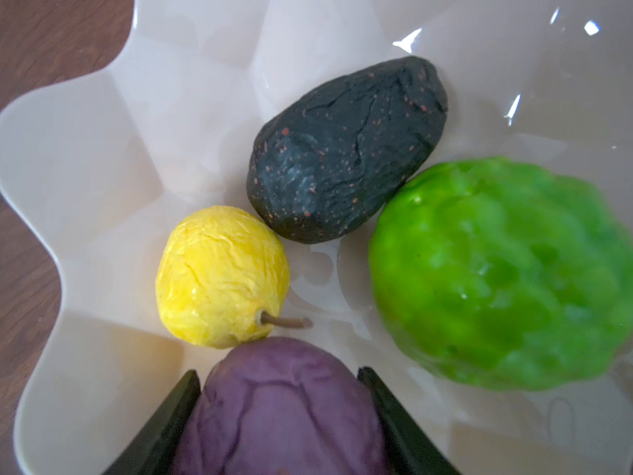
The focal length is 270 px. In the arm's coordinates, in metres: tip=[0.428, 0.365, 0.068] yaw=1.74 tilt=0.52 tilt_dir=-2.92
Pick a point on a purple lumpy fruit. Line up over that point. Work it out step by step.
Purple lumpy fruit: at (284, 416)
Where the gripper would land: (276, 384)
Offset right in the image ≈ 0.003 m
Offset up in the image ≈ 0.008 m (measured parallel to the ground, though from here the point appears below the landing spot)
Image right, in the arm's axes = (cos(yaw), sin(yaw)) = (cos(1.74), sin(1.74)) = (-0.168, 0.986)
Image up, in the arm's axes = (-sin(yaw), cos(yaw)) = (-0.986, -0.168)
Move = offset right * image right + offset up * image up = 0.003 * (-0.168, 0.986) + 0.008 * (-0.986, -0.168) = (-0.008, 0.002) m
Goal = tip + move = (0.428, 0.365) + (-0.008, 0.002) = (0.420, 0.367) m
Distance to move = sqrt((-0.008)^2 + 0.002^2) = 0.008 m
Lined up before the move (within 0.02 m)? 0.008 < 0.02, so yes
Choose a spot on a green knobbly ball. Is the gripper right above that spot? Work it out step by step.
Green knobbly ball: at (508, 272)
Where the gripper would land: (276, 384)
Offset right in the image ≈ 0.059 m
Offset up in the image ≈ 0.039 m
Image right, in the arm's axes = (cos(yaw), sin(yaw)) = (cos(1.74), sin(1.74)) = (-0.168, 0.986)
Image up, in the arm's axes = (-sin(yaw), cos(yaw)) = (-0.986, -0.168)
Move = offset right * image right + offset up * image up = 0.059 * (-0.168, 0.986) + 0.039 * (-0.986, -0.168) = (-0.048, 0.052) m
Goal = tip + move = (0.428, 0.365) + (-0.048, 0.052) = (0.380, 0.417) m
Distance to move = sqrt((-0.048)^2 + 0.052^2) = 0.071 m
Lined up (within 0.02 m)? 0.071 >= 0.02, so no
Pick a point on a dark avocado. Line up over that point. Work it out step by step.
Dark avocado: at (340, 151)
Where the gripper would land: (276, 384)
Offset right in the image ≈ 0.022 m
Offset up in the image ≈ 0.075 m
Image right, in the arm's axes = (cos(yaw), sin(yaw)) = (cos(1.74), sin(1.74)) = (-0.168, 0.986)
Image up, in the arm's axes = (-sin(yaw), cos(yaw)) = (-0.986, -0.168)
Move = offset right * image right + offset up * image up = 0.022 * (-0.168, 0.986) + 0.075 * (-0.986, -0.168) = (-0.078, 0.009) m
Goal = tip + move = (0.428, 0.365) + (-0.078, 0.009) = (0.350, 0.374) m
Distance to move = sqrt((-0.078)^2 + 0.009^2) = 0.079 m
Lined up before the move (within 0.02 m)? 0.079 >= 0.02, so no
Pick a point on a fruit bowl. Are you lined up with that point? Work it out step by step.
Fruit bowl: at (124, 147)
Where the gripper would land: (276, 384)
Offset right in the image ≈ -0.065 m
Offset up in the image ≈ 0.085 m
Image right, in the arm's axes = (cos(yaw), sin(yaw)) = (cos(1.74), sin(1.74)) = (-0.168, 0.986)
Image up, in the arm's axes = (-sin(yaw), cos(yaw)) = (-0.986, -0.168)
Move = offset right * image right + offset up * image up = -0.065 * (-0.168, 0.986) + 0.085 * (-0.986, -0.168) = (-0.073, -0.078) m
Goal = tip + move = (0.428, 0.365) + (-0.073, -0.078) = (0.355, 0.287) m
Distance to move = sqrt((-0.073)^2 + (-0.078)^2) = 0.107 m
Lined up (within 0.02 m)? 0.107 >= 0.02, so no
